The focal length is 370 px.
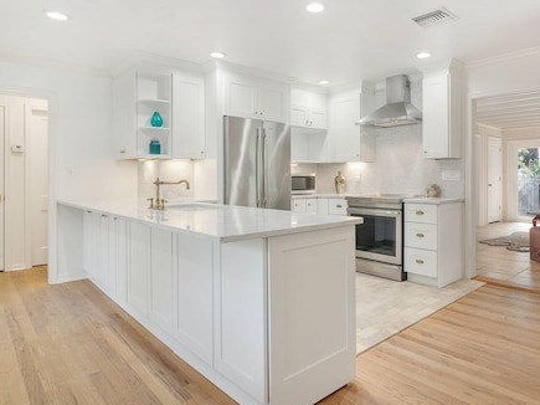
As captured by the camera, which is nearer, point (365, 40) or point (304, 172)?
point (365, 40)

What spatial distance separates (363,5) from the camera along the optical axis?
2603 millimetres

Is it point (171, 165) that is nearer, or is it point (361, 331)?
point (361, 331)

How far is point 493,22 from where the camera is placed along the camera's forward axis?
2802mm

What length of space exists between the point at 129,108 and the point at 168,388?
10.0ft

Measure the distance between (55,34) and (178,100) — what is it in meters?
1.25

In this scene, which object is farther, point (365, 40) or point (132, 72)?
point (132, 72)

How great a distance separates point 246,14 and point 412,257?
9.67ft

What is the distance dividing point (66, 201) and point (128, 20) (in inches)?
83.9

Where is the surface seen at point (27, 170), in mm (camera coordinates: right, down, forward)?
(-3037, -424, 5043)

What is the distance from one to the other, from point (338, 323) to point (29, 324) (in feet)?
8.44

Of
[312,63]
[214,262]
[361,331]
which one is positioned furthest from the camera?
[312,63]

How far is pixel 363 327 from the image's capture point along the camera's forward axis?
9.47 ft

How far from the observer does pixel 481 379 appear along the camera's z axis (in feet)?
6.79

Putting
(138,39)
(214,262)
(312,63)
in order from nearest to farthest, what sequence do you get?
(214,262) < (138,39) < (312,63)

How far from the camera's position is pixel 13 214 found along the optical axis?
497 centimetres

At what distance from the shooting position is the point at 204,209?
339 centimetres

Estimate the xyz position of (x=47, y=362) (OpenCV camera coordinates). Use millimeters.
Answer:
(-1383, 997, 2569)

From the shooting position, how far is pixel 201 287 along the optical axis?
2.20 m

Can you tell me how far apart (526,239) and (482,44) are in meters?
4.57

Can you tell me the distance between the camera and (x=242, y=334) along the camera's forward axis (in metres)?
1.90

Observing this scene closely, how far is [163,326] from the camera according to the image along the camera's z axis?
2663mm

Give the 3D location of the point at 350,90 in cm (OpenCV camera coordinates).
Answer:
(114, -158, 499)
